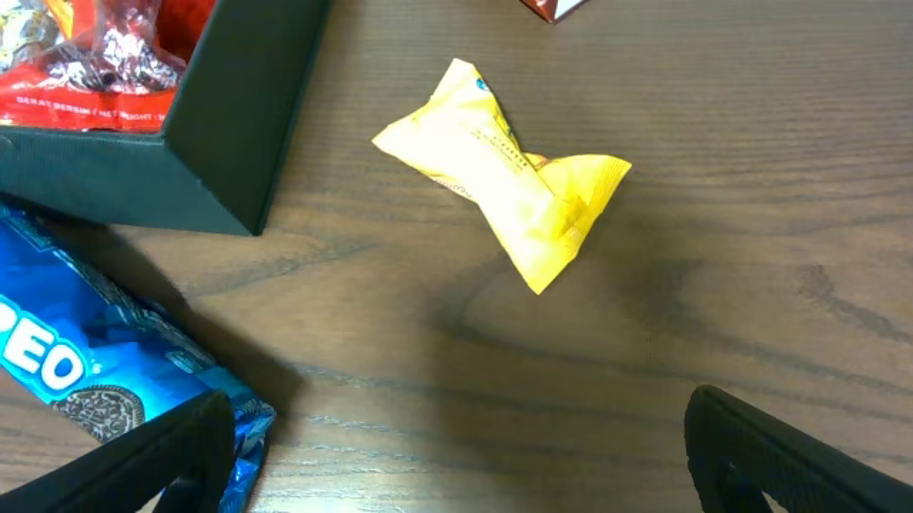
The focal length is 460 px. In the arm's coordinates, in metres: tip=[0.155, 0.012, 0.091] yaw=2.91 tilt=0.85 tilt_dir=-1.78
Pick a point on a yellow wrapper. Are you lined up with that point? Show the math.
Yellow wrapper: pixel (539, 197)
Going straight down, the gripper lands at: (459, 442)
Error right in the picture ≈ 0.032 m
Error up in the picture ≈ 0.091 m
Picture right, in the arm's axes = (cos(yaw), sin(yaw)) = (cos(2.91), sin(2.91)) = (-0.973, 0.230)
Picture up, in the arm's axes = (-sin(yaw), cos(yaw)) = (-0.230, -0.973)
Move = error right × picture right + error up × picture up = 0.032 × (-0.973, 0.230) + 0.091 × (-0.230, -0.973) = (-0.052, -0.081) m
New position = tip + move = (0.155, 0.012) + (-0.052, -0.081) = (0.103, -0.069) m
Length of the move = √((-0.052)² + (-0.081)²) = 0.096 m
Lined up (within 0.02 m)? 0.096 ≥ 0.02, so no
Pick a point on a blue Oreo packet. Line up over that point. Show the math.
Blue Oreo packet: pixel (90, 344)
Going straight down, the gripper lands at: (459, 442)
Error right in the picture ≈ -0.135 m
Error up in the picture ≈ 0.031 m
Picture right, in the arm's axes = (cos(yaw), sin(yaw)) = (cos(2.91), sin(2.91)) = (-0.973, 0.230)
Picture up, in the arm's axes = (-sin(yaw), cos(yaw)) = (-0.230, -0.973)
Move = error right × picture right + error up × picture up = -0.135 × (-0.973, 0.230) + 0.031 × (-0.230, -0.973) = (0.124, -0.061) m
New position = tip + move = (0.155, 0.012) + (0.124, -0.061) = (0.279, -0.049) m
Length of the move = √(0.124² + (-0.061)²) = 0.138 m
Lined up before moving (within 0.02 m)? 0.138 ≥ 0.02, so no
